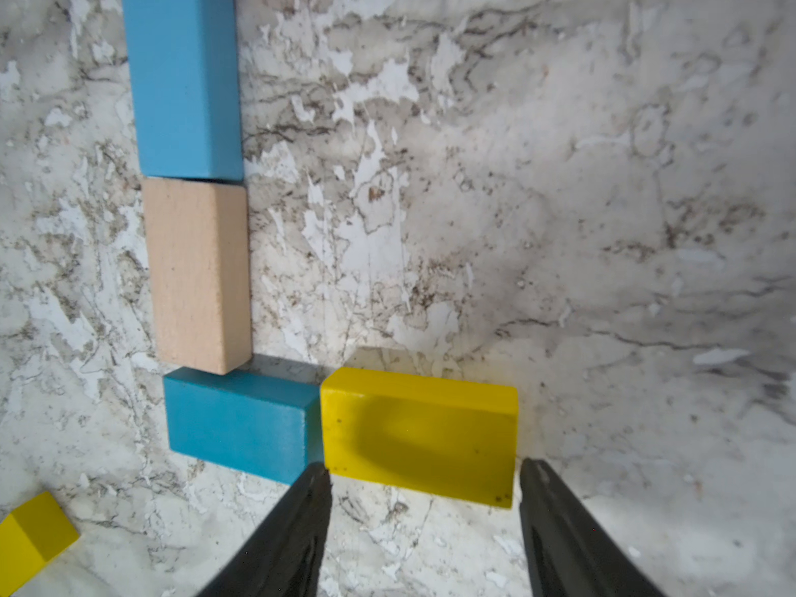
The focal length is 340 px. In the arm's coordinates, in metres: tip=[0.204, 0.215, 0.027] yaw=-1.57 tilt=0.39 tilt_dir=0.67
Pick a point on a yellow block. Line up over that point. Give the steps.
Yellow block: at (418, 435)
Where the gripper would land: (420, 483)
Error right in the image ≈ -0.001 m
Error up in the image ≈ 0.013 m
Image right, in the arm's axes = (cos(yaw), sin(yaw)) = (cos(-1.57), sin(-1.57)) = (0.001, -1.000)
Image up, in the arm's axes = (-sin(yaw), cos(yaw)) = (1.000, 0.001)
Move = error right × image right + error up × image up = -0.001 × (0.001, -1.000) + 0.013 × (1.000, 0.001) = (0.013, 0.001) m
Target = tip + move = (0.204, 0.215) + (0.013, 0.001) = (0.217, 0.216) m
Length of the move = √(0.013² + 0.001²) = 0.013 m
Already lined up (within 0.02 m)? 0.013 < 0.02, so yes
